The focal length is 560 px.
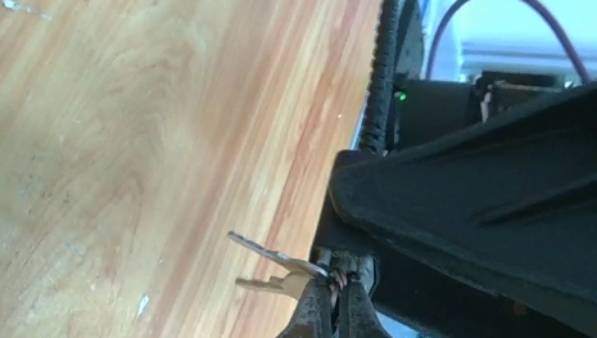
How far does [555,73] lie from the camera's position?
68.4 cm

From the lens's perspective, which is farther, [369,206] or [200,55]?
[200,55]

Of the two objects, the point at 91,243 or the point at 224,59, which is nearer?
the point at 91,243

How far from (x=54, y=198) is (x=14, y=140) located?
0.02m

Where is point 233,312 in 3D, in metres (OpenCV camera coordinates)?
(-0.029, 0.065, 0.247)

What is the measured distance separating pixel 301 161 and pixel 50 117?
0.542ft

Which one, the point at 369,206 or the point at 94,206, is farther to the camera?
the point at 94,206

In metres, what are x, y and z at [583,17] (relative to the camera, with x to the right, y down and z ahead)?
(0.350, -0.186, 0.672)

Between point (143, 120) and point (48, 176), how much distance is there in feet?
0.13

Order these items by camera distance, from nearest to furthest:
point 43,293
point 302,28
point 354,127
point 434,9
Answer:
1. point 43,293
2. point 302,28
3. point 354,127
4. point 434,9

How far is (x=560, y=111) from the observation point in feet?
0.44

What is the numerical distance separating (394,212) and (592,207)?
0.156 ft

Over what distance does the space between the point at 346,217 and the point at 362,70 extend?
260 millimetres

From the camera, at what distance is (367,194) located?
13.7 centimetres

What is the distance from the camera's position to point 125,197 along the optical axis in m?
0.18

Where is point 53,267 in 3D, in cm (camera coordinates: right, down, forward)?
(-6.5, 2.7, 15.1)

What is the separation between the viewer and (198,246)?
0.21 m

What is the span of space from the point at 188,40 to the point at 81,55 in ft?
0.16

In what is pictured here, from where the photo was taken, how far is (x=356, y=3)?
351mm

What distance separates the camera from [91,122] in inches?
6.32

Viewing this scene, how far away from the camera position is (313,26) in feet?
0.97

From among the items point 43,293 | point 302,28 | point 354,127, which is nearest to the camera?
point 43,293

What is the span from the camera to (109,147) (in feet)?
0.55
